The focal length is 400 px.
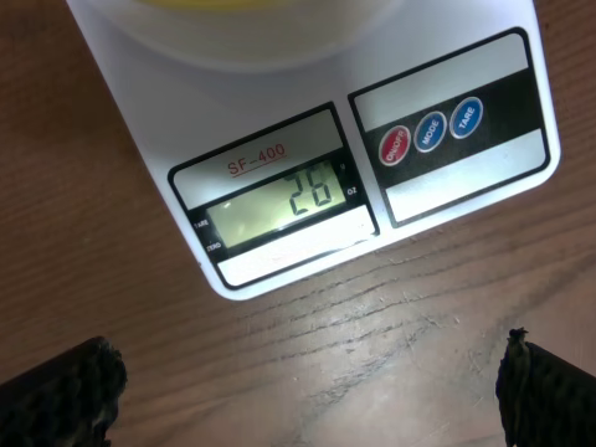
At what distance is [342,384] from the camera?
19.5 centimetres

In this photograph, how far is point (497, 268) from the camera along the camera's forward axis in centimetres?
18.2

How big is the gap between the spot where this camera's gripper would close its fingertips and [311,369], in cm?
10.5

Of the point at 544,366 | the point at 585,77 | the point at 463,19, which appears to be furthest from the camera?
the point at 585,77

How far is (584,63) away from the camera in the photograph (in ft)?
0.531

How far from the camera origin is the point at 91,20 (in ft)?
0.460

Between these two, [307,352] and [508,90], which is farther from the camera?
[307,352]

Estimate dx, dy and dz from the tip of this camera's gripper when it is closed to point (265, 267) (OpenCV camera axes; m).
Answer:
(-0.016, -0.016, 0.071)

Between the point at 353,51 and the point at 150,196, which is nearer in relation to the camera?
the point at 353,51

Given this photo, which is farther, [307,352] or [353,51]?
[307,352]

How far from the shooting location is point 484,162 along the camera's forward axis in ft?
0.507

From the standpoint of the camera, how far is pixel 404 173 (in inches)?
6.11

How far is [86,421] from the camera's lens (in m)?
0.087

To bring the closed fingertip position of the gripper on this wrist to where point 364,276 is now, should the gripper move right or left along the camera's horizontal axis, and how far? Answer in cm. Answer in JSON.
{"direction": "right", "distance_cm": 2.8}

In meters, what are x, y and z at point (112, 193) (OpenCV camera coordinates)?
(-0.080, -0.013, 0.177)

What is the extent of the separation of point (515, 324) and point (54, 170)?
8.66 inches

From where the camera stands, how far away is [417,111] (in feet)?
0.485

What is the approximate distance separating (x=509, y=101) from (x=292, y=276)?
0.354ft

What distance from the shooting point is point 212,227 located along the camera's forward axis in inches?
6.28

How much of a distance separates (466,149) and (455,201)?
21 mm

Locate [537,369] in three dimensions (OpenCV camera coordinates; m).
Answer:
(0.051, 0.031, 0.083)

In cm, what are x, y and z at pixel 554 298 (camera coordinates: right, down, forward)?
(12.1, 3.5, 18.4)

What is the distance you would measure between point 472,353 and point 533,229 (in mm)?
65

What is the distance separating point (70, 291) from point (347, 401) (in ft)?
0.460

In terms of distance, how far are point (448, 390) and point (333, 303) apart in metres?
0.074

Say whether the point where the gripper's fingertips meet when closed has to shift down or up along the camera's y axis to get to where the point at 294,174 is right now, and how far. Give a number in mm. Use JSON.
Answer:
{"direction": "up", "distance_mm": 53}

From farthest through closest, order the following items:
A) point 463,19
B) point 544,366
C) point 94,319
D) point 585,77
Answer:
point 94,319 > point 585,77 > point 463,19 > point 544,366
